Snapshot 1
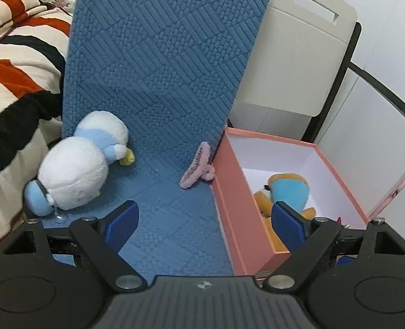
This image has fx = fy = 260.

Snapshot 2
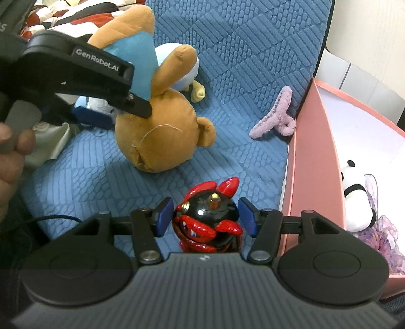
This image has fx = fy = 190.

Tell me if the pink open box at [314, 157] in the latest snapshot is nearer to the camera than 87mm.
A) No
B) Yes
A
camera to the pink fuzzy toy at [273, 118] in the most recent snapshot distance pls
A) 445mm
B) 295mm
B
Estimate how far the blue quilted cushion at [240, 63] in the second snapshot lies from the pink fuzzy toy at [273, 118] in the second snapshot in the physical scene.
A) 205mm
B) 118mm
B
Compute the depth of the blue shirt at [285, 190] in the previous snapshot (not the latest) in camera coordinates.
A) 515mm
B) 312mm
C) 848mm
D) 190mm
A
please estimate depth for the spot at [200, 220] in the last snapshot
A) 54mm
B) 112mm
B
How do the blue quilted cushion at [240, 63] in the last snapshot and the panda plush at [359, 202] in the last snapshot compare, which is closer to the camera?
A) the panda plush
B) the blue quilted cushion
A
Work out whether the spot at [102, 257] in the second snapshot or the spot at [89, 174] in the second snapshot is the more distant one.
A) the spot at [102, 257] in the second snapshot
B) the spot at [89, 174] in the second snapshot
B
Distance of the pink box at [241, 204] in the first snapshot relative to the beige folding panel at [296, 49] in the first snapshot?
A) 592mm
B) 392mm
B
